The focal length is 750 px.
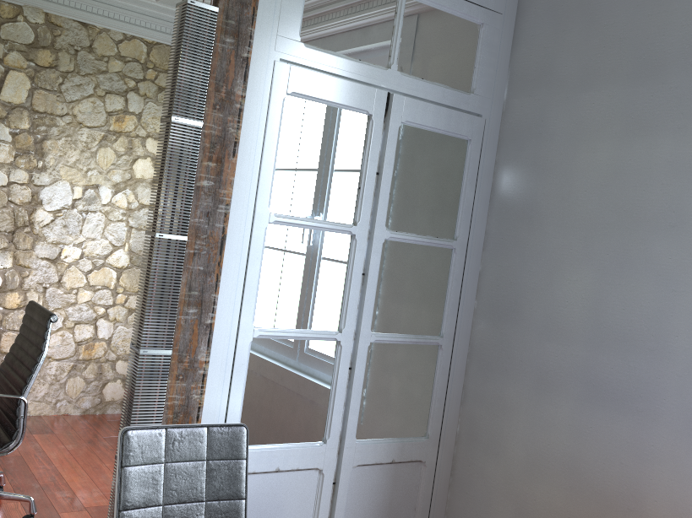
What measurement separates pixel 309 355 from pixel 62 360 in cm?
303

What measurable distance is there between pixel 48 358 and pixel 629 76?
4.21 metres

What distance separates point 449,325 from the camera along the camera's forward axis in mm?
3337

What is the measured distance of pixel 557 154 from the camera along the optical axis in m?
3.12

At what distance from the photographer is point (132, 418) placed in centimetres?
252

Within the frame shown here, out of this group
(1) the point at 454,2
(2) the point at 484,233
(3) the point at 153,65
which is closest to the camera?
(1) the point at 454,2

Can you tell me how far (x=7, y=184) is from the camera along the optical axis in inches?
195

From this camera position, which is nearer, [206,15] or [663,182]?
[206,15]

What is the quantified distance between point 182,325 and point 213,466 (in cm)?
51

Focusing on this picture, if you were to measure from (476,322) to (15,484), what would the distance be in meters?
2.60

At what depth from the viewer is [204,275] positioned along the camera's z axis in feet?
8.62

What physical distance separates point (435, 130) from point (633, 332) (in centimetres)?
113

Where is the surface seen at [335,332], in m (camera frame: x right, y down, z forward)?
(-0.04, 0.30, 3.00)

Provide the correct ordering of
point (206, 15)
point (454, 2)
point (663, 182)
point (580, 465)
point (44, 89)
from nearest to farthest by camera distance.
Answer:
point (206, 15)
point (663, 182)
point (580, 465)
point (454, 2)
point (44, 89)

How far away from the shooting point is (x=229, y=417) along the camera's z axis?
2.75 m

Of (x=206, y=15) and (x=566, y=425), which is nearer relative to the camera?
(x=206, y=15)

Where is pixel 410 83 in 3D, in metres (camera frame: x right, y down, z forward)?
(0.26, -0.72, 3.06)

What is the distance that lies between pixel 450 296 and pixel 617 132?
0.97 metres

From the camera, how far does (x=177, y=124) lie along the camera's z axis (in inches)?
98.7

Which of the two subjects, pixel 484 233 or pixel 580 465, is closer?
pixel 580 465

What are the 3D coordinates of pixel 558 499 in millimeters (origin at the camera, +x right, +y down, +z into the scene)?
(827, 934, 2961)

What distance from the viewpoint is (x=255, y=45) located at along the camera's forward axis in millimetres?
2648

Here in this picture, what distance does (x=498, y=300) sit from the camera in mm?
3308
